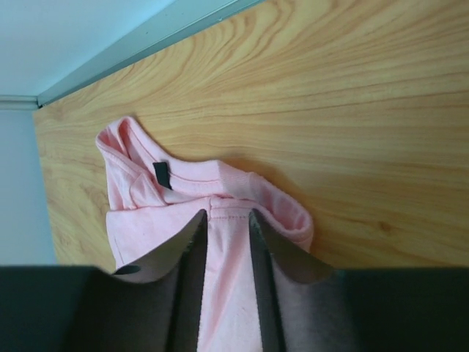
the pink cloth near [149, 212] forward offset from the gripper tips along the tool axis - 1.6 inches
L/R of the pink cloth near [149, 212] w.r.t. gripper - Left
